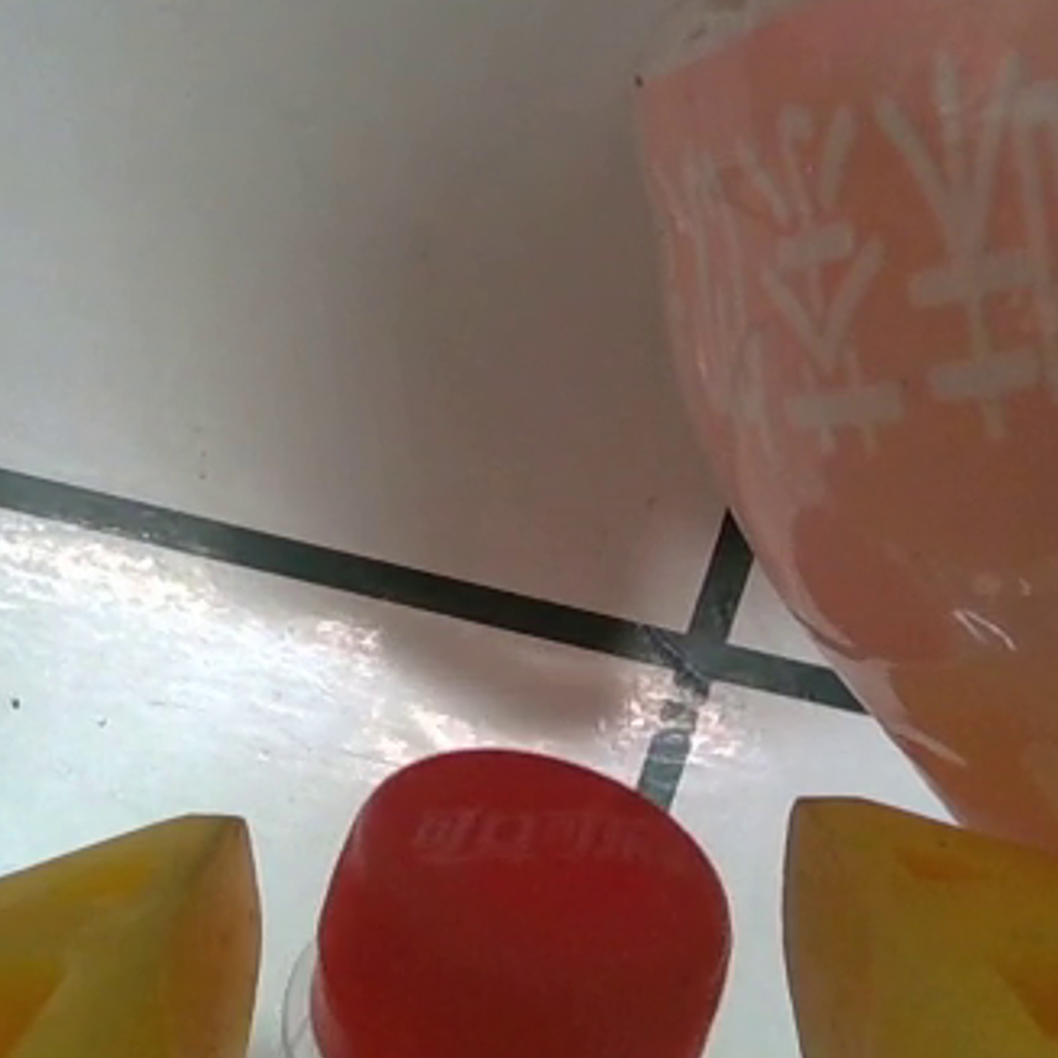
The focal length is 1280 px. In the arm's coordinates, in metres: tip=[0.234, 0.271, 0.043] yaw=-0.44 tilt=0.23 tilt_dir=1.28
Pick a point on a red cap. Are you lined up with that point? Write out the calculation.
Red cap: at (522, 939)
Spot straight below the gripper: (515, 876)
Error right in the picture ≈ 0.001 m
Error up in the picture ≈ 0.007 m (as if seen from straight overhead; perspective puts the point's pixel below the landing spot)
Picture right, in the arm's axes = (cos(yaw), sin(yaw)) = (cos(-0.44), sin(-0.44)) = (0.905, -0.426)
Picture up, in the arm's axes = (-sin(yaw), cos(yaw)) = (0.426, 0.905)
Move = error right * picture right + error up * picture up = 0.001 * (0.905, -0.426) + 0.007 * (0.426, 0.905) = (0.004, 0.006) m
Goal = tip + move = (0.234, 0.271) + (0.004, 0.006) = (0.238, 0.277) m
Distance to move = sqrt(0.004^2 + 0.006^2) = 0.007 m
Lined up (within 0.02 m)? 0.007 < 0.02, so yes
